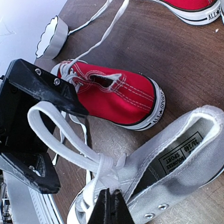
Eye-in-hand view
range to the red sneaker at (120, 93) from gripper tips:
80 mm
